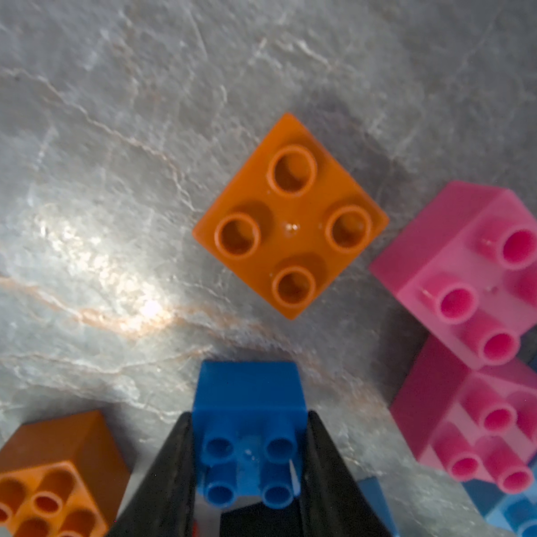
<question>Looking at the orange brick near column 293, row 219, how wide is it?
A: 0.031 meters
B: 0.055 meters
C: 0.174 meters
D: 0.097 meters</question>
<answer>A</answer>
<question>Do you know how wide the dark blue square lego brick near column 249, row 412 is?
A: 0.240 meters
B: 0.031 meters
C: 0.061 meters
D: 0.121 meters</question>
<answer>B</answer>
